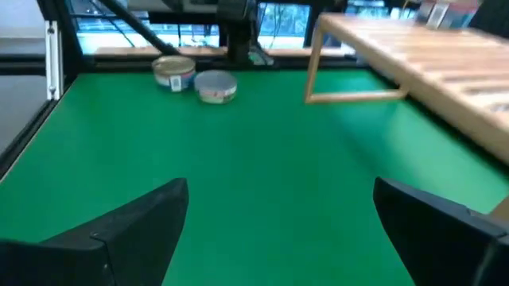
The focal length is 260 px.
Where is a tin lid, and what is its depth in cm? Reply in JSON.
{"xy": [170, 64], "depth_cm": 54.5}
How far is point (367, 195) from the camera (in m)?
0.359
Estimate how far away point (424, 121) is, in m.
0.539
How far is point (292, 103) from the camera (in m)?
0.552
